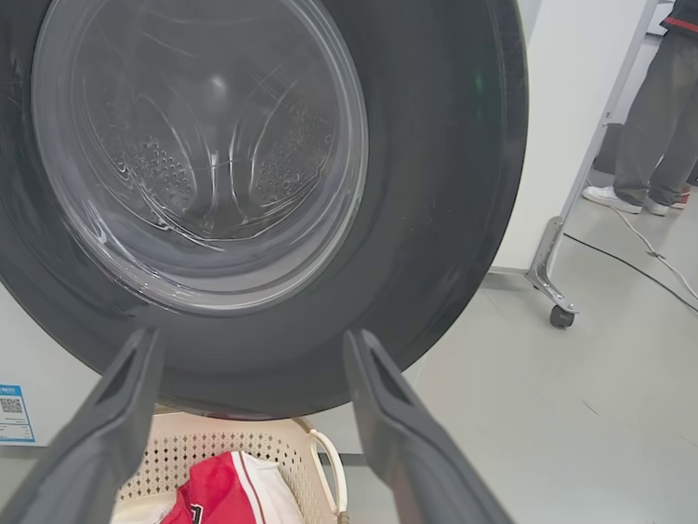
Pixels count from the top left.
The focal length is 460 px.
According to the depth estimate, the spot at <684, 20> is 2039mm from the camera.
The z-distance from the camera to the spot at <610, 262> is 1626mm.
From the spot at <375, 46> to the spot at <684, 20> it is 2309mm.
